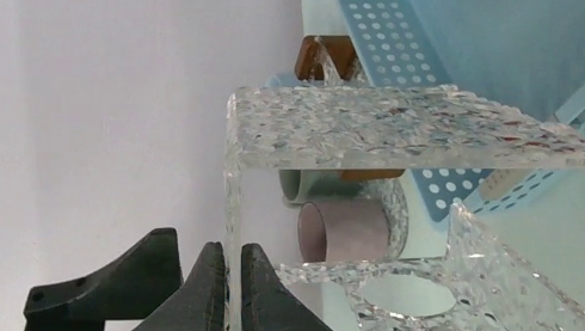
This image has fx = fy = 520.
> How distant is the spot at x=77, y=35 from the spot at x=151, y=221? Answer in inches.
12.3 in
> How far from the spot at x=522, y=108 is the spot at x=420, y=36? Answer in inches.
5.8 in
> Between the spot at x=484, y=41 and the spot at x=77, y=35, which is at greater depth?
the spot at x=77, y=35
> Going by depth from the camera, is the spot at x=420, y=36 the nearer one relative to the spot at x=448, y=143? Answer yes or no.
no
